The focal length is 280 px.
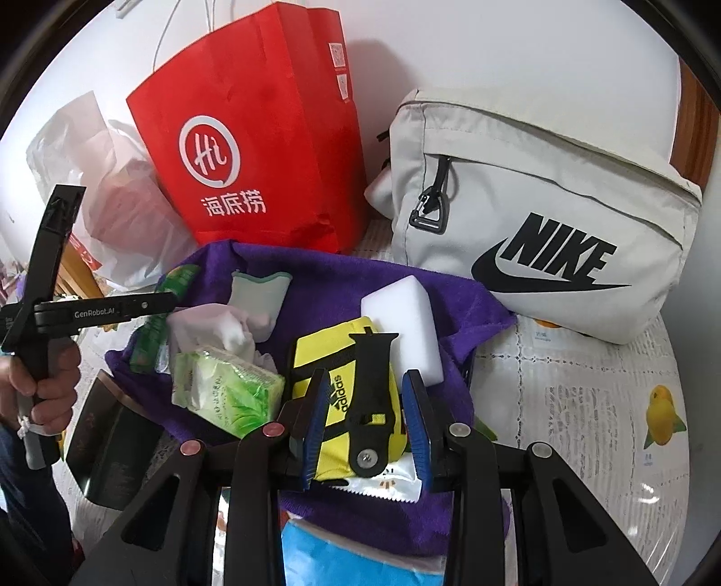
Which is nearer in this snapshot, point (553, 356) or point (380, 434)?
point (380, 434)

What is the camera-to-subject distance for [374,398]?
155 millimetres

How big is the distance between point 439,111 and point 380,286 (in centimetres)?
16.3

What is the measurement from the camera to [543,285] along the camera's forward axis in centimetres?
18.9

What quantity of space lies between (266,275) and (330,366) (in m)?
0.16

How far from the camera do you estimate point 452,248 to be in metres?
0.21

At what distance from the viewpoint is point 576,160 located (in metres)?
0.14

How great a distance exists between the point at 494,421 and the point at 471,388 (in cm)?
3.2

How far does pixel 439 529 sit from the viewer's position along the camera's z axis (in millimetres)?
114

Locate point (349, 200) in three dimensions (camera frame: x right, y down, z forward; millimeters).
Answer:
(-18, -112, 278)

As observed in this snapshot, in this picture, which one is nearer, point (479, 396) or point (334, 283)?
point (479, 396)

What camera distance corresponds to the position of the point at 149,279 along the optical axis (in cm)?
31.5

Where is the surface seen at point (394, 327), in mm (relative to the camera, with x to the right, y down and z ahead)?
(19, 15, 191)

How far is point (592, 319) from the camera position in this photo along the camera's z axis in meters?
0.18

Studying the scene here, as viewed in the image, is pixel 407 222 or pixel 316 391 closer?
pixel 316 391

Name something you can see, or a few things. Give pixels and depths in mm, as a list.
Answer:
- pale Nike pouch (541,217): 166 mm
- crumpled purple towel (316,289): 277 mm
- crumpled white glove (257,298): 270 mm
- red paper bag (253,149): 201 mm
- lemon-print tablecloth (586,406): 166 mm
- white sponge block (401,316): 193 mm

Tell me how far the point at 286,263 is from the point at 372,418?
19.3 centimetres

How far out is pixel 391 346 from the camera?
0.18 meters
